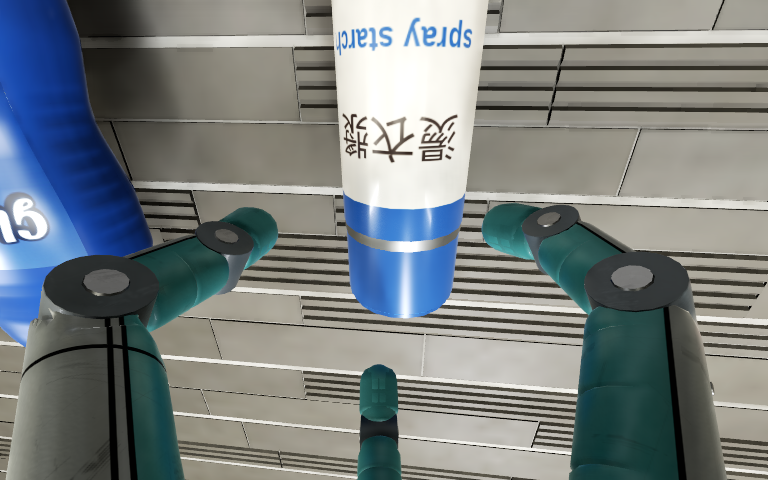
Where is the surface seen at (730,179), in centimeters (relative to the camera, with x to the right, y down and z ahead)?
(23.8, -4.1, 22.2)

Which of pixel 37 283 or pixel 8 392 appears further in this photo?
pixel 8 392

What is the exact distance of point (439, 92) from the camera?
0.409 ft

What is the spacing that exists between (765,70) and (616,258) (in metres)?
0.233

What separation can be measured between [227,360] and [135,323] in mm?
342

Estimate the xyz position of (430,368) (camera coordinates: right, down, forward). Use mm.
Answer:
(48, 132, 332)

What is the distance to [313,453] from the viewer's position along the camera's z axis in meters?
0.423

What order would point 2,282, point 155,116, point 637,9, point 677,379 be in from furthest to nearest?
point 155,116
point 637,9
point 2,282
point 677,379

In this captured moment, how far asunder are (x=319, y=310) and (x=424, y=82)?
0.239 meters

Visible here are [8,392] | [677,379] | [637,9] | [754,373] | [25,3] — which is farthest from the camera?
[8,392]

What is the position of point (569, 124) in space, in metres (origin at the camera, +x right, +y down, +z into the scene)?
(0.124, -0.077, 0.216)

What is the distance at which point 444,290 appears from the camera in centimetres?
17.8

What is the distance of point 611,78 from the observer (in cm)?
20.0

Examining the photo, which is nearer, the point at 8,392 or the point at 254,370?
the point at 254,370

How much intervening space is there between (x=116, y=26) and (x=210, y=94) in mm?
70

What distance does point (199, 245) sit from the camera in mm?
86

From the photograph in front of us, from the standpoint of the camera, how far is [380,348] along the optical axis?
12.82 inches

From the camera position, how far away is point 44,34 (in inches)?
5.06

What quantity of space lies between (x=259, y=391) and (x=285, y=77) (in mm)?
337

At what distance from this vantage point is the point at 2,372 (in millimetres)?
412

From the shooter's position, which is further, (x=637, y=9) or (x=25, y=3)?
(x=637, y=9)

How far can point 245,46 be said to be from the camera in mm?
215

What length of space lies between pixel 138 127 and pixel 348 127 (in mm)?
206
